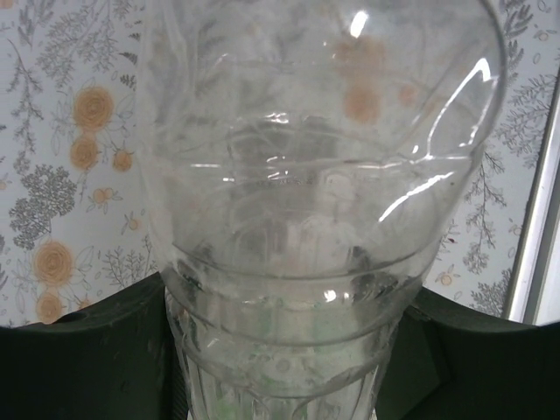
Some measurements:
Prompt: From where this photo was taken, how far away is the surface at (398, 256), in millimetres? Tell me briefly.
Response: About 270 mm.

Prompt: i need the depth for the surface at (164, 59)
(in millimetres) Tell me briefly.
Response: The surface at (164, 59) sits about 297 mm away.

Prompt: The surface at (418, 265) is further than the surface at (122, 391) by how much, in millimetres? Tell me briefly.
Response: Just about 199 mm.

Prompt: Which is at less depth: the surface at (349, 140) or the surface at (116, 358)? Tell me briefly.
Response: That would be the surface at (116, 358).

Prompt: What's the distance from my viewpoint to the surface at (542, 275), in millimetres? Tell me briefly.
Response: I'd say 254 mm.

Prompt: How far is the surface at (116, 358) away from the surface at (349, 140), in millimetres? Tell me briefly.
Response: It comes to 238 mm.

Prompt: Give an estimate of the distance between the surface at (542, 275) and the surface at (398, 256). (in millimetres) Tell me briefly.
Response: Approximately 105 mm.

